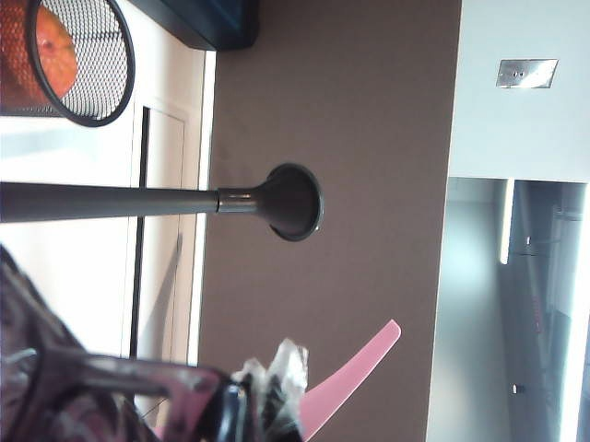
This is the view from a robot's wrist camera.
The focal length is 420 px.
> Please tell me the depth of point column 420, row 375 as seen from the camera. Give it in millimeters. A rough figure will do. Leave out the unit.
521
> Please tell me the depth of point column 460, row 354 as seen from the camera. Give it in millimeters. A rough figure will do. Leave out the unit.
4264
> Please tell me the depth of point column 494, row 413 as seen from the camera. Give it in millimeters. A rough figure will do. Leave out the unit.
4217
